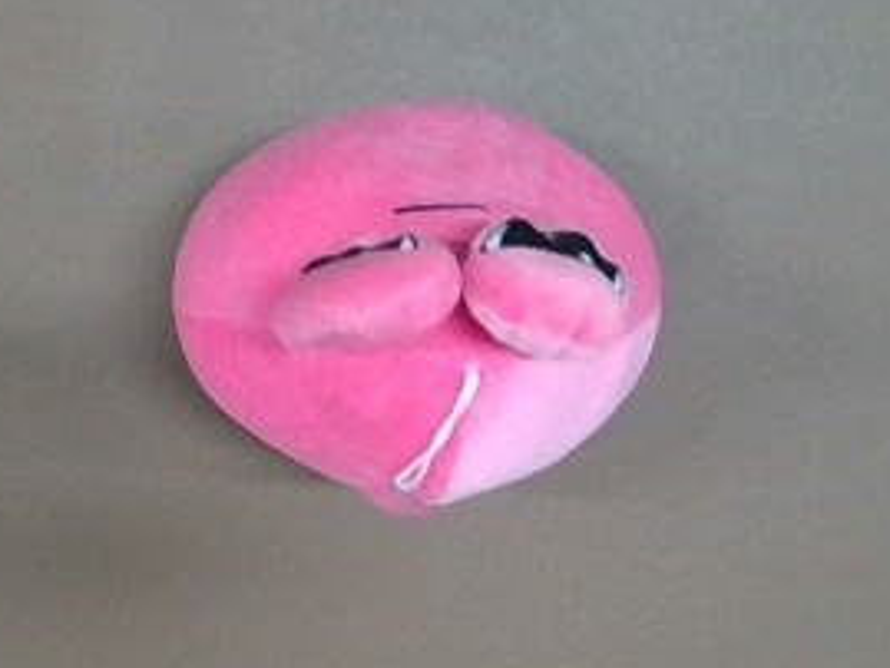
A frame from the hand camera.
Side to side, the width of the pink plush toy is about 170mm.
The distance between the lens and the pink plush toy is 406mm.
